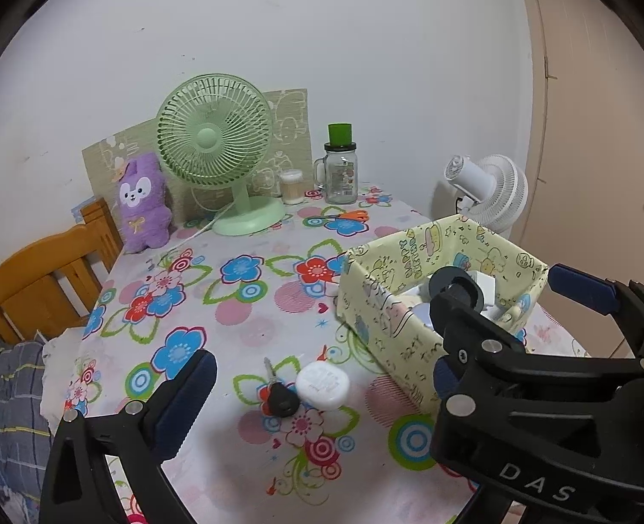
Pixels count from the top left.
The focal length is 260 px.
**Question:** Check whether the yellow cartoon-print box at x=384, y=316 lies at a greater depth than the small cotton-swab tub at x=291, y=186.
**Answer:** No.

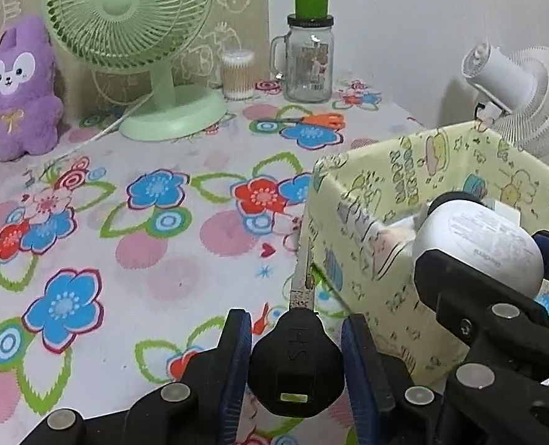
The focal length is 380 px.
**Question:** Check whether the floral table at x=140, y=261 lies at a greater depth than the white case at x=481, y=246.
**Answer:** Yes.

